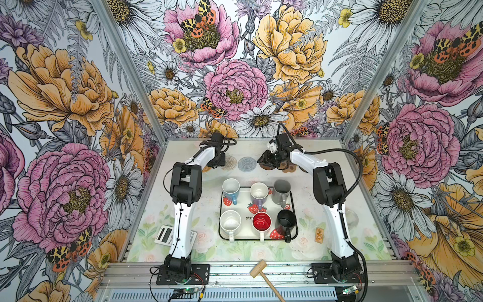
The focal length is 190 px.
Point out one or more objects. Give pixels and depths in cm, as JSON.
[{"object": "grey mug", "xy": [282, 187], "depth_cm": 90.8}, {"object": "blue grey woven coaster", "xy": [245, 164], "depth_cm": 110.9}, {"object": "wooden mallet", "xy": [262, 264], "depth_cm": 75.9}, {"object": "black mug", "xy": [287, 219], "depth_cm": 88.0}, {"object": "purple white mug", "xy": [259, 190], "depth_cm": 93.1}, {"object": "red interior white mug", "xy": [261, 221], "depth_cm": 87.1}]
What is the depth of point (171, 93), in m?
1.039
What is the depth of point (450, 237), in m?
0.634
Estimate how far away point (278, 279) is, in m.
0.747
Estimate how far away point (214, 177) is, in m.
1.069
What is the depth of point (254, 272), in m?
0.744
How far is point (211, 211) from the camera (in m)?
0.933
